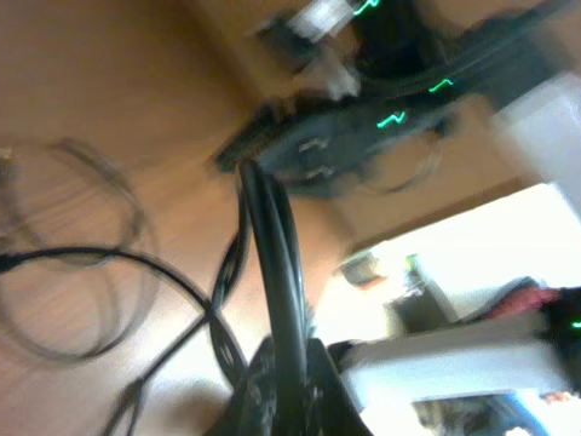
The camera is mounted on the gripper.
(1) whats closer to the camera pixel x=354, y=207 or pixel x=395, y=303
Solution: pixel x=354, y=207
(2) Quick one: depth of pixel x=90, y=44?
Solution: 22.5 inches
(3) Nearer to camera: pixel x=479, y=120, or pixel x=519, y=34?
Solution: pixel x=519, y=34
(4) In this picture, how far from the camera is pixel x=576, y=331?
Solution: 11.9 inches
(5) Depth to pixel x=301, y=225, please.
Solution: 31.7 inches
